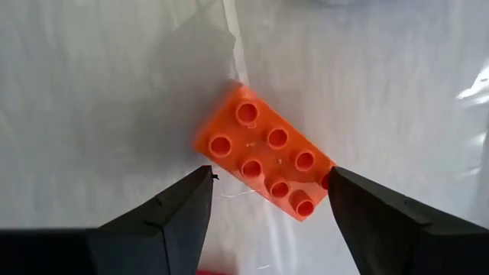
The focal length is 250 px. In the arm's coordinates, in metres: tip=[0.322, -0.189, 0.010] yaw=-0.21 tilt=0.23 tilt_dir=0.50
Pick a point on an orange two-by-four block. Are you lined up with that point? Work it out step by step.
Orange two-by-four block: at (265, 160)
Where the gripper would land: (266, 178)
Error right in the picture ≈ -0.003 m
Error up in the picture ≈ 0.012 m
Picture right, in the arm's axes = (cos(yaw), sin(yaw)) = (cos(-0.21), sin(-0.21)) = (0.978, -0.208)
Picture up, in the arm's axes = (-sin(yaw), cos(yaw)) = (0.208, 0.978)
Move = error right * picture right + error up * picture up = -0.003 * (0.978, -0.208) + 0.012 * (0.208, 0.978) = (0.000, 0.012) m
New position = tip + move = (0.322, -0.189) + (0.000, 0.012) = (0.322, -0.177) m
Distance to move = sqrt(0.000^2 + 0.012^2) = 0.012 m
Lined up (within 0.02 m)? 0.012 < 0.02, so yes
